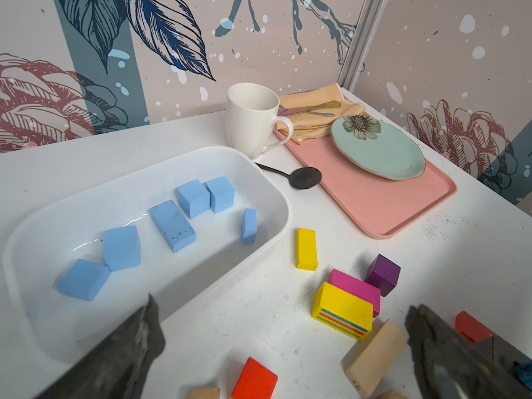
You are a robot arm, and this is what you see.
If you read the image row by row starting at the top edge, which of the blue building blocks or the red block at 256,381 comes up first?
1. the red block
2. the blue building blocks
Answer:
2
Suppose the red block at 256,381 stays put and the blue building blocks is blown away from it. Would the blue building blocks drift to the right in the photo?
1. no
2. yes
Answer:
1
To push the red block at 256,381 toward the blue building blocks, which side of the red block at 256,381 does my hand go on, left or right, from the camera's view?
1. left
2. right
Answer:
2
For a time-of-flight sensor at the lens, would the red block at 256,381 or the blue building blocks return its echo earlier? Select the blue building blocks or the red block at 256,381.
1. the blue building blocks
2. the red block
Answer:
2
